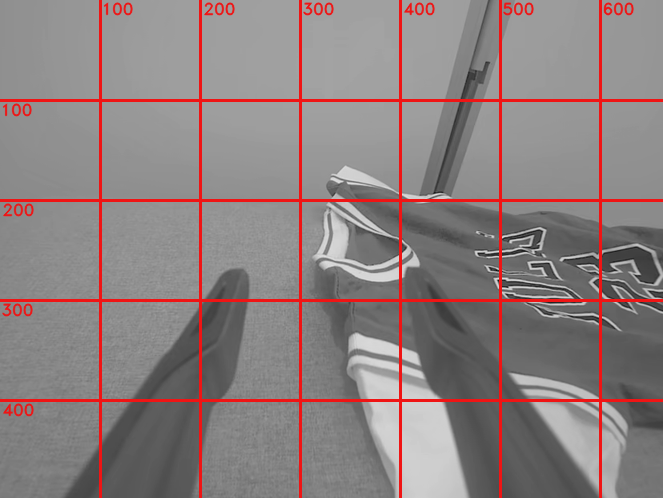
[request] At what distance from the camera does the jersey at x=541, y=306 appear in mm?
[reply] roughly 280 millimeters
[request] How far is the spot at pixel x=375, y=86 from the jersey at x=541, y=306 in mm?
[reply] roughly 465 millimeters
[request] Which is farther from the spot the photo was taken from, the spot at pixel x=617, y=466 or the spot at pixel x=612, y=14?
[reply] the spot at pixel x=612, y=14
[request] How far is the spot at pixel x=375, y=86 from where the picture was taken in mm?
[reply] roughly 626 millimeters
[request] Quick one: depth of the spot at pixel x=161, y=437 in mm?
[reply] roughly 62 millimeters
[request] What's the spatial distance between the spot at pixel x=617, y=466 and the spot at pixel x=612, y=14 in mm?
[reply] roughly 727 millimeters
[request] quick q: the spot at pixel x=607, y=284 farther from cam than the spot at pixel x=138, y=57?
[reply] no
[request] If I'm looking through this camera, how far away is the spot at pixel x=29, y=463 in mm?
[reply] roughly 164 millimeters
